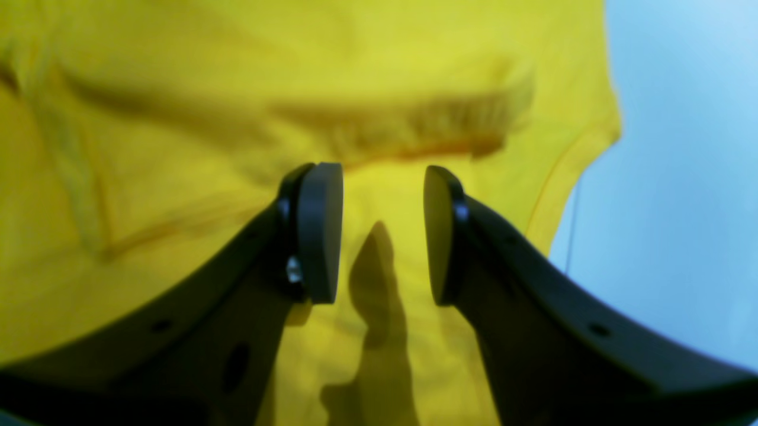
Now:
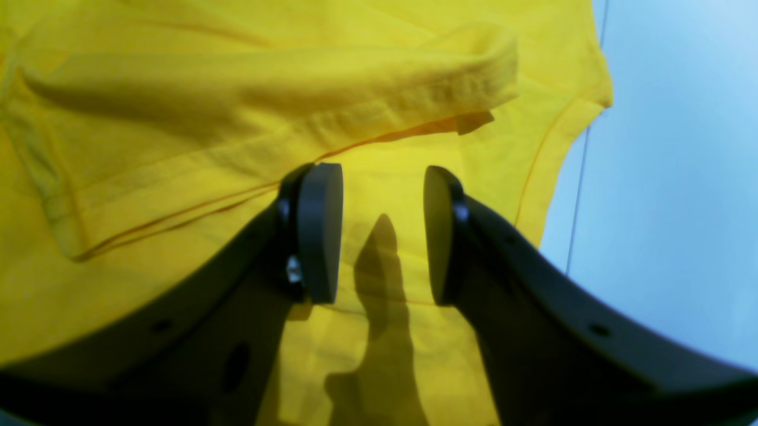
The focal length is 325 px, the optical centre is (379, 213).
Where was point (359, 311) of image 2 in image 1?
[362, 320]
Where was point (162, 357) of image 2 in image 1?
on the gripper
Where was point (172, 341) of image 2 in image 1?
on the gripper
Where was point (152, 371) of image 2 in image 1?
on the gripper
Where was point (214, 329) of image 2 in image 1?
on the gripper
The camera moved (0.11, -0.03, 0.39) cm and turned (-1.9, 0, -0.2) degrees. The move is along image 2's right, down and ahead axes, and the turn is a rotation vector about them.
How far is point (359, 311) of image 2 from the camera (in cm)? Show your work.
Same point in image 1: (362, 320)
Lens distortion: small
Corrected for the turn = (362, 320) rotated by (1.9, 0, 0.2) degrees = (362, 308)
Parallax in x = 362 - 359 = 3 px, too small to triangulate
Depth by eye ≈ 15.1 cm
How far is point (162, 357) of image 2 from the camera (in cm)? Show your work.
Same point in image 1: it moves with the camera, so can't triangulate
Depth by eye ≈ 4.8 cm
